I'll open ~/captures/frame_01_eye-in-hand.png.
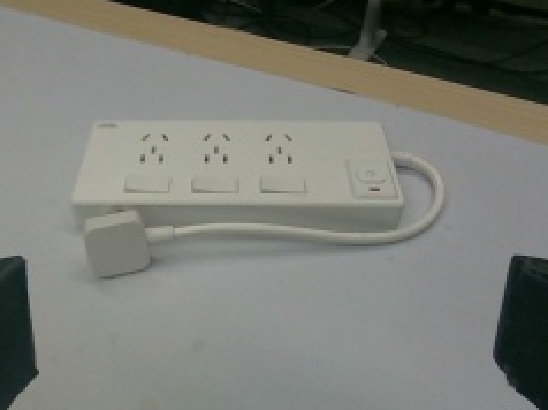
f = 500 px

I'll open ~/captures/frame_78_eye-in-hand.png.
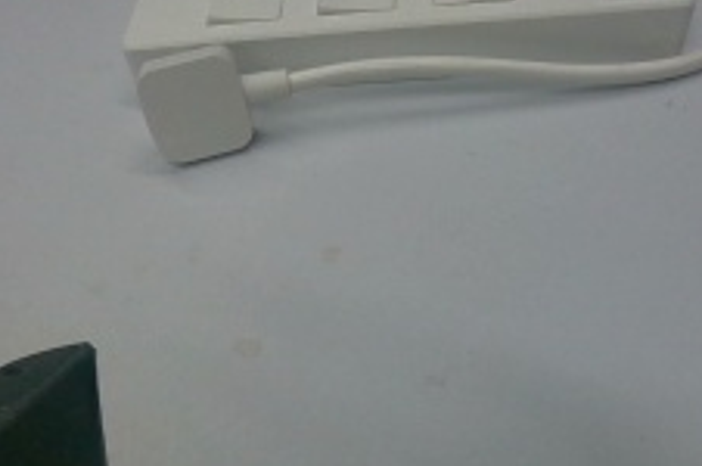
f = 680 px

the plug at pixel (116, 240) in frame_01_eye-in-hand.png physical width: 0.035 metres.
